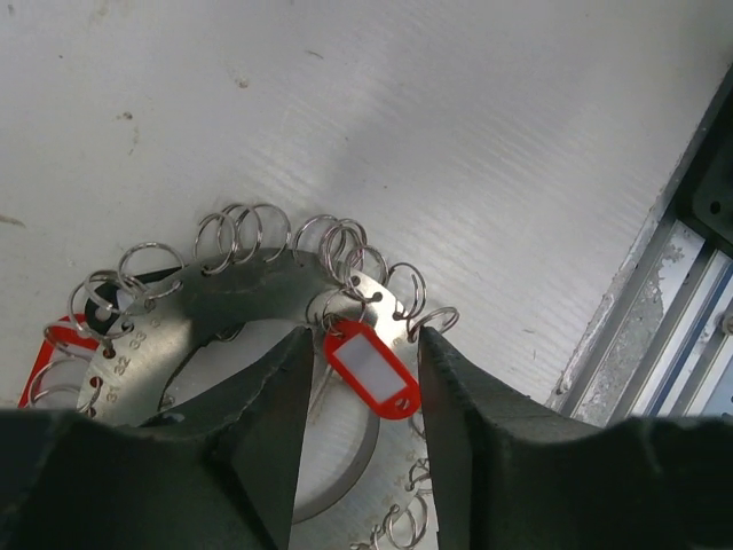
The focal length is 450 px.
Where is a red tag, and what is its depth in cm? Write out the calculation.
Pixel: (357, 354)
Edges: (334, 327), (411, 414)
Span in the image = √((411 − 334)² + (414 − 327)²) = 116 px
Real span ≈ 4.9 cm
Depth = focal length × real span ÷ span in the image = 450 × 4.9 ÷ 116 = 19.0 cm
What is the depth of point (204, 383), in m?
0.176
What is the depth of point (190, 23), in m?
0.161
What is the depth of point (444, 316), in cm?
19.5
